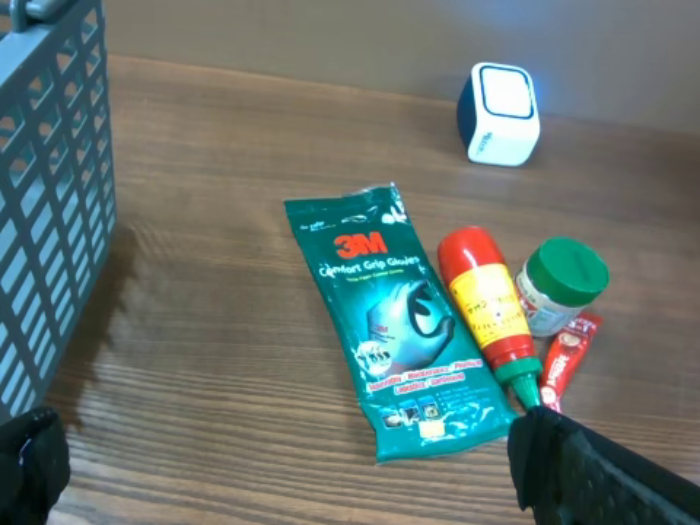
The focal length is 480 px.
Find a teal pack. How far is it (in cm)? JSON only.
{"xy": [429, 393], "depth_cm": 39.8}
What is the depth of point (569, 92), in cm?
72.8
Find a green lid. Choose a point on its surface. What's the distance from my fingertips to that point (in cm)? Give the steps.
Where the fingertips would meet: pixel (292, 431), depth: about 9.5 cm
Green lid: pixel (568, 270), depth: about 42.6 cm
Ahead = object depth - fingertip depth = 42.6 - 9.5 = 33.1 cm
Right of the fingertips: about 24.6 cm
Down from the fingertips: about -2.8 cm
Distance = sqrt(ahead^2 + right^2 + down^2) = sqrt(33.1^2 + 24.6^2 + (-2.8)^2) = 41.3 cm
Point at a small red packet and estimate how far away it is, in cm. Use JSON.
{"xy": [575, 337], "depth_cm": 46.9}
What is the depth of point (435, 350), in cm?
42.7
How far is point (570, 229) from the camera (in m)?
0.59
